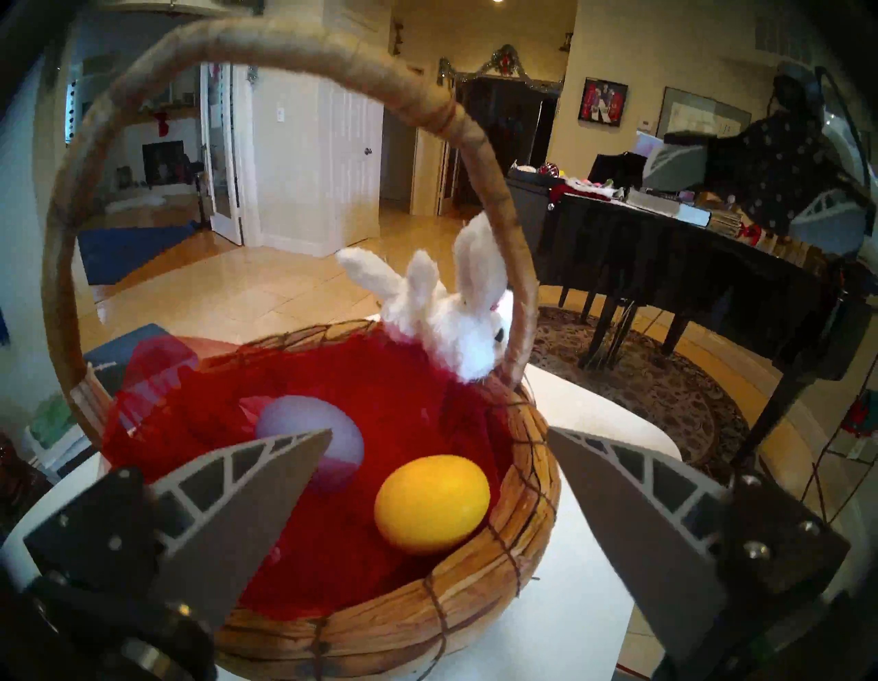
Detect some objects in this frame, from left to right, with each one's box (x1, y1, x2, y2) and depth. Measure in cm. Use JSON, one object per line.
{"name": "wicker basket", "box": [42, 19, 560, 681], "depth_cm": 9.6}
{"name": "blue mat", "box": [83, 324, 169, 396], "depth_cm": 109.4}
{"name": "white door", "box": [201, 63, 242, 245], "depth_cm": 263.8}
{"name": "purple egg", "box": [255, 395, 364, 492], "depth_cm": 14.4}
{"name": "white door", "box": [321, 0, 390, 245], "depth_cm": 285.0}
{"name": "white plush bunny", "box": [337, 212, 512, 382], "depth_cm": 20.4}
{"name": "yellow egg", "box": [375, 455, 490, 555], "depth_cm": 13.2}
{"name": "christmas garland", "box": [437, 44, 564, 94], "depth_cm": 350.8}
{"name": "round patterned rug", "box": [530, 307, 749, 484], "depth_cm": 179.7}
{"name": "framed picture", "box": [578, 78, 628, 127], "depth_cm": 228.2}
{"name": "framed picture", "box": [656, 87, 752, 139], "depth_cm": 208.0}

